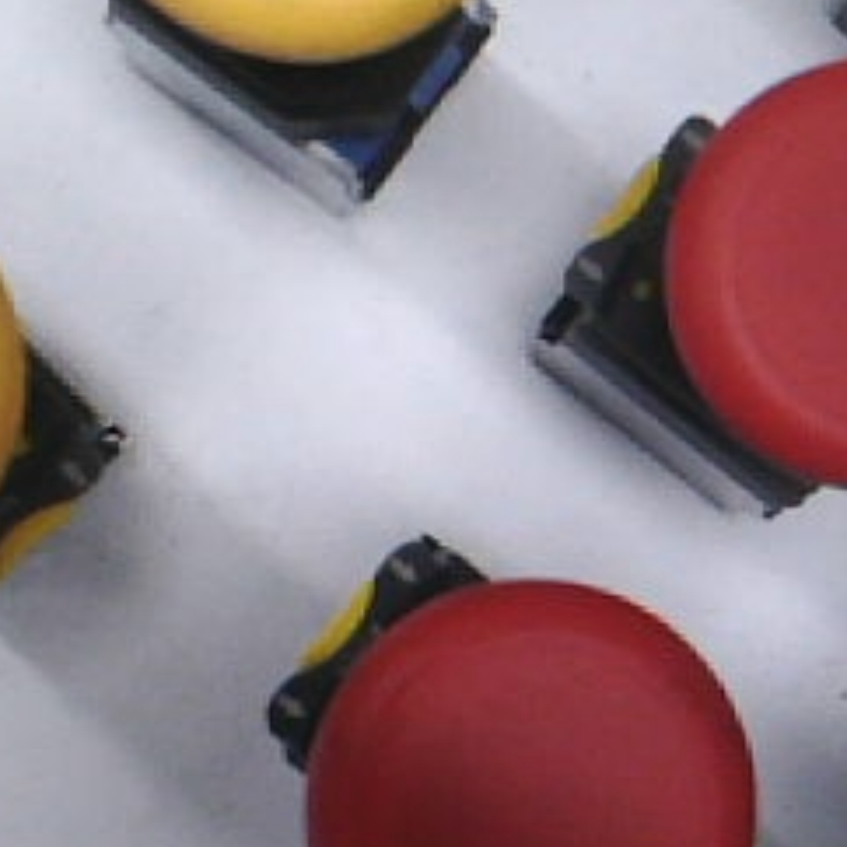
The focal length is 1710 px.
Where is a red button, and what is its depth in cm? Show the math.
Location: (530, 764)
Endpoints: (309, 810), (754, 810)
Apparent span = 754 - 309 = 445 px
Physical span ≈ 3.7 cm
Depth = focal length × physical span / apparent span = 1710 × 3.7 / 445 = 14.2 cm
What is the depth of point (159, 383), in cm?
21.4
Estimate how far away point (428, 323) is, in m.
0.219
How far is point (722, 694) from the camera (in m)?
0.147
